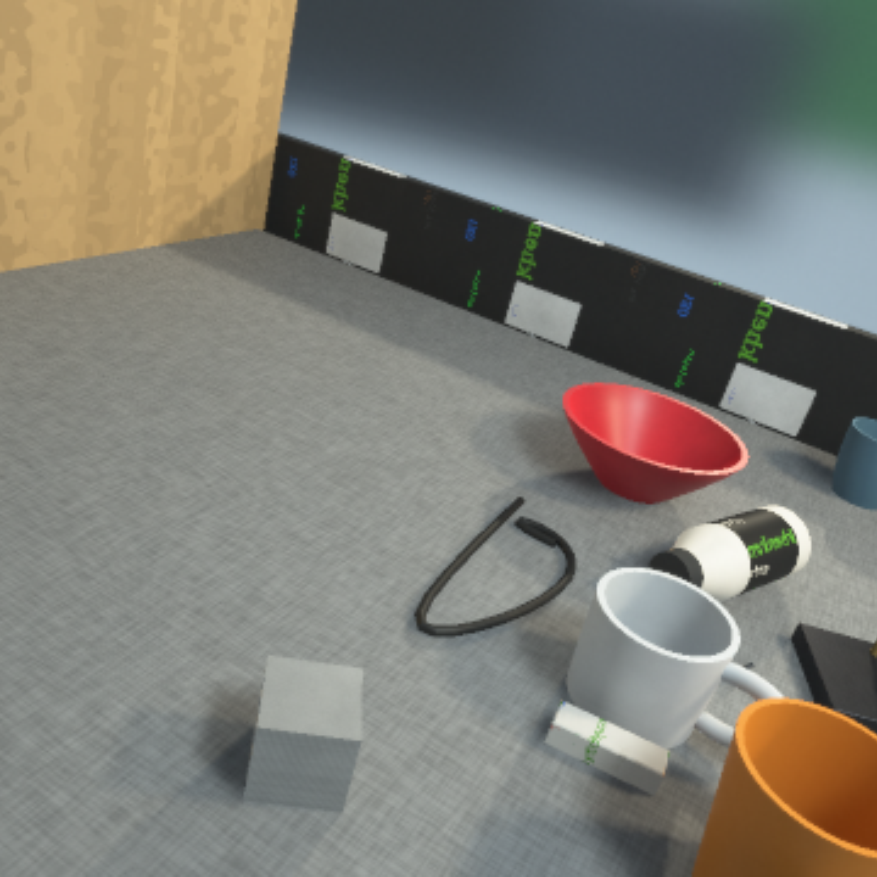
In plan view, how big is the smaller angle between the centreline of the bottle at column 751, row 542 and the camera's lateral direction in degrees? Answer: 38 degrees
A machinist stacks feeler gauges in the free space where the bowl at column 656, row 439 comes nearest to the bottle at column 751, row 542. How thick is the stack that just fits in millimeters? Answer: 29 mm
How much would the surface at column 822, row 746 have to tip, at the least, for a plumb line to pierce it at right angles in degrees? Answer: 81 degrees
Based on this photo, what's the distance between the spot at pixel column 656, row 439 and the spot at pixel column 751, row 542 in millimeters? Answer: 176 mm
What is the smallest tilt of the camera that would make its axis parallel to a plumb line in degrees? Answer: 64 degrees
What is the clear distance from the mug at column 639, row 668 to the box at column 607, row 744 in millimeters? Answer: 7 mm
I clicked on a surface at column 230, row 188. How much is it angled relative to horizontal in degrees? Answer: 90 degrees
